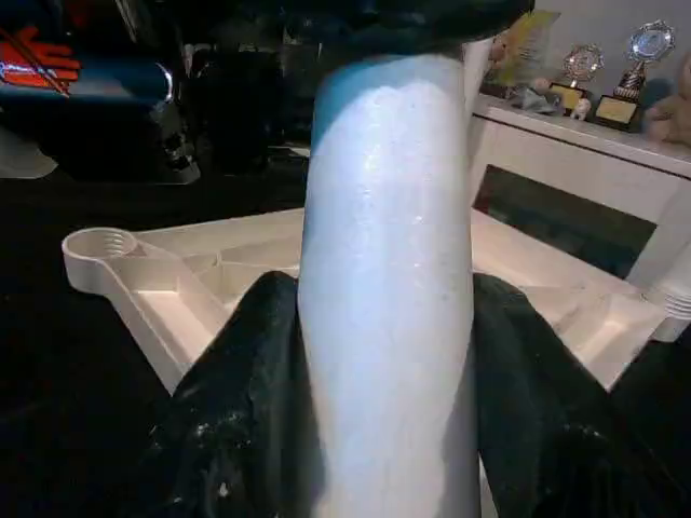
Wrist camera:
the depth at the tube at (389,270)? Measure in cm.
8.6
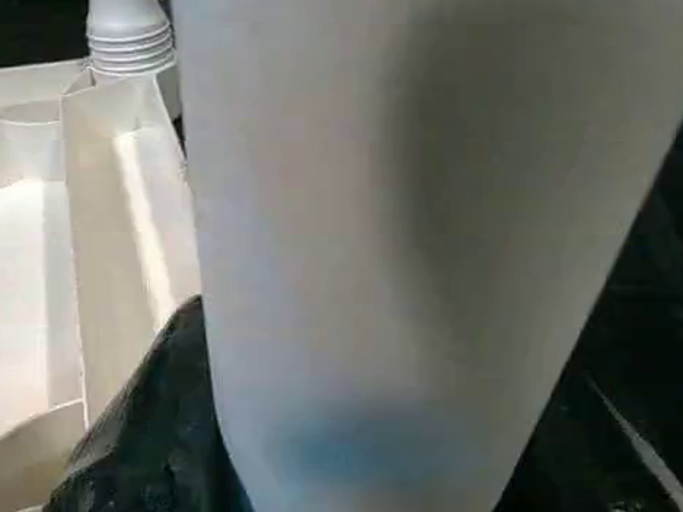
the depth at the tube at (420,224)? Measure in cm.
5.0
